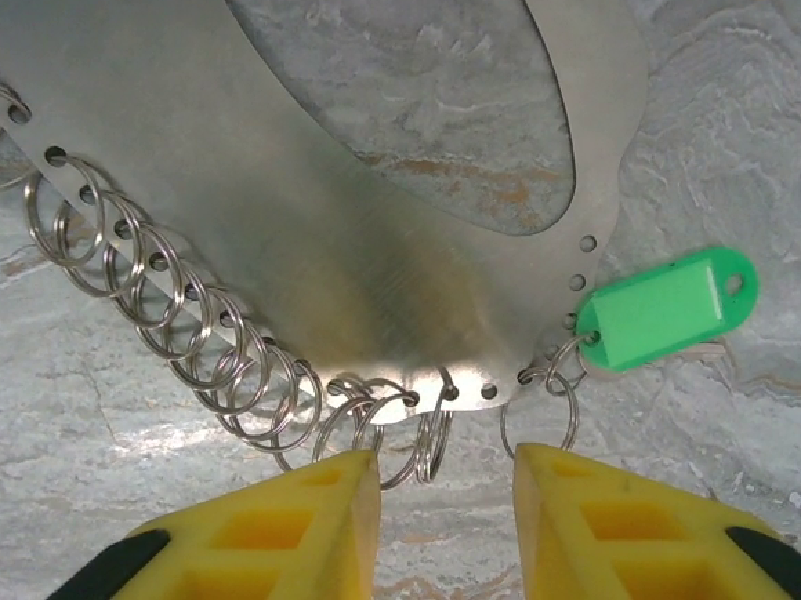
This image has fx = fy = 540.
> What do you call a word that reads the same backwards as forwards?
A palindrome
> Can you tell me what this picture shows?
A wrist or hand-held camera looks past two yellow gripper fingers at a flat metal piece with a large cutout and many metal rings through holes along its edge, one of them linked to a green tag.
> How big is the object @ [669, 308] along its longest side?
0.049m.
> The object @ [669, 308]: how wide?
0.022m.
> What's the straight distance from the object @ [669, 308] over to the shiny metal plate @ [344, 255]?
0.079m.
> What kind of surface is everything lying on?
Everything lies on a grey, stone-patterned surface with some brownish streaks.
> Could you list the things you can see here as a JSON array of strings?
["flat metal plate with a cutout", "metal rings", "green tag", "yellow gripper fingers", "grey stone-patterned surface"]
